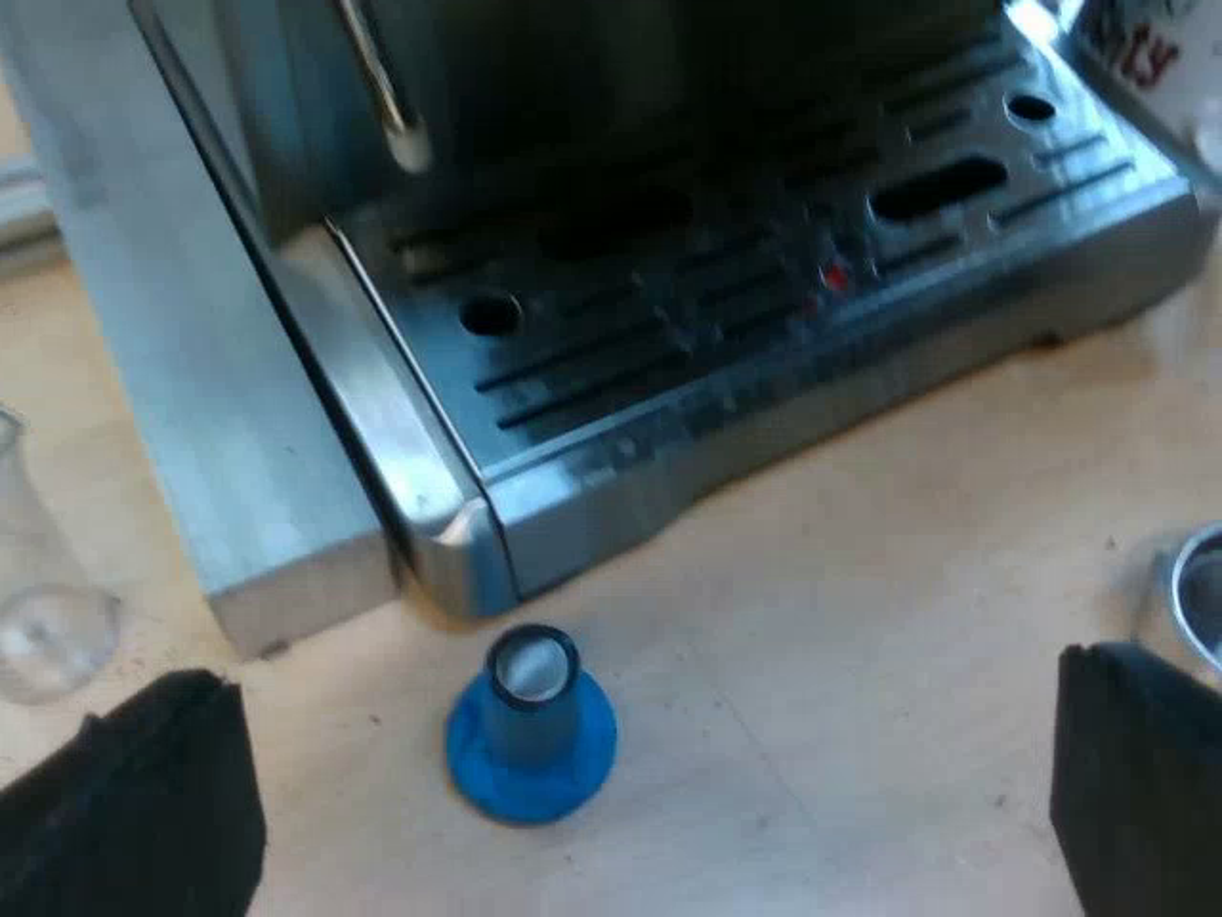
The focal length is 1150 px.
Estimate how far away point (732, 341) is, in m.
0.360
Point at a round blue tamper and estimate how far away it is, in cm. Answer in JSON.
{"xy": [531, 725], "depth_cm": 29.2}
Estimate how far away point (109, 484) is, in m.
0.380
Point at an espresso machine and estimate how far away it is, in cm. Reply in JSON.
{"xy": [592, 256], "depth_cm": 37.3}
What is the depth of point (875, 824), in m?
0.345
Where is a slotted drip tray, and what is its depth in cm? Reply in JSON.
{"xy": [829, 247], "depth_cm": 38.4}
